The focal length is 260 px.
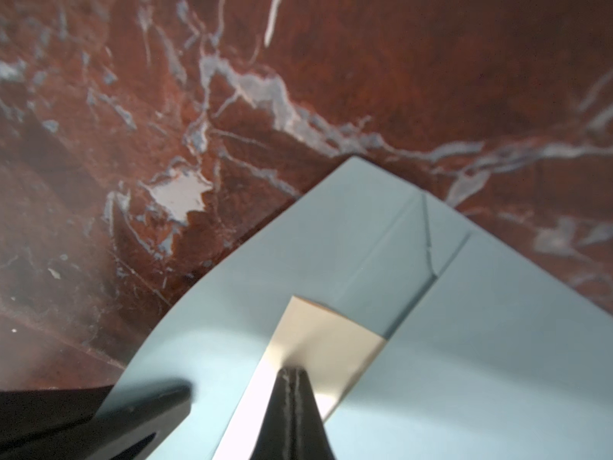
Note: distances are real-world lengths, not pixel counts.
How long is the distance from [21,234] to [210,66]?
0.353ft

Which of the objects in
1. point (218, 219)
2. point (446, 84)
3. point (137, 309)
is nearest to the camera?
point (446, 84)

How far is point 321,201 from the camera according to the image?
68 millimetres

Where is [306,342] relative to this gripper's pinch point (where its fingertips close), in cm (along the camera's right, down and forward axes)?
(0.6, -1.6, -0.8)

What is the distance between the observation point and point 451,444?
0.089 metres

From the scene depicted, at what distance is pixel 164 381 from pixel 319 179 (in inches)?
3.77

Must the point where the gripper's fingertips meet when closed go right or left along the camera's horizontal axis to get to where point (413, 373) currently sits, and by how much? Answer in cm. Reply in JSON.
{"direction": "right", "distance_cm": 3.9}

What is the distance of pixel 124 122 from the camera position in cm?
7.2

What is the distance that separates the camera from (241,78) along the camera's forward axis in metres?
0.061

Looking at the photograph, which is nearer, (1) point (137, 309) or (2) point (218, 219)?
(2) point (218, 219)

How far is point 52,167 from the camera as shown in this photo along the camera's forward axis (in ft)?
0.270

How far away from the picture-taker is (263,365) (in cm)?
9.6

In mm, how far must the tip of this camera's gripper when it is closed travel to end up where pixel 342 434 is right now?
28

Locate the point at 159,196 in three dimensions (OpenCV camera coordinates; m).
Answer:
(-0.046, -0.010, 0.079)

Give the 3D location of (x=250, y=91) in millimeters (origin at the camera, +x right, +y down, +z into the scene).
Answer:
(-14, -31, 62)

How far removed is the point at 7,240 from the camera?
0.334ft

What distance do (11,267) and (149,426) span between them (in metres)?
0.093

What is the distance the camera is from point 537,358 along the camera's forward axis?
7.3 centimetres

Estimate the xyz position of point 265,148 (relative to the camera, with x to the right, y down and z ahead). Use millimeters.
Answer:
(-11, -20, 67)

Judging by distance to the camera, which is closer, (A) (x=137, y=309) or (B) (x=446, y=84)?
(B) (x=446, y=84)

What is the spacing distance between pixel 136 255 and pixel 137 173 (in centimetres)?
2.9

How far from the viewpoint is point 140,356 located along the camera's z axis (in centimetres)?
8.6

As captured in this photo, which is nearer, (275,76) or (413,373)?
(275,76)

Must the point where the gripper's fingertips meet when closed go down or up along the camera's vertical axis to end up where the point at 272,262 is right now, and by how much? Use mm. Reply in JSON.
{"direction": "up", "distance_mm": 42}

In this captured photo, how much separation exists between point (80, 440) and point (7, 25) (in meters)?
0.114

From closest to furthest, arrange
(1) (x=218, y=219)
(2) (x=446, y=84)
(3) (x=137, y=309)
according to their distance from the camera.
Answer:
(2) (x=446, y=84), (1) (x=218, y=219), (3) (x=137, y=309)

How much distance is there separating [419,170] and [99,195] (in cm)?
9.8
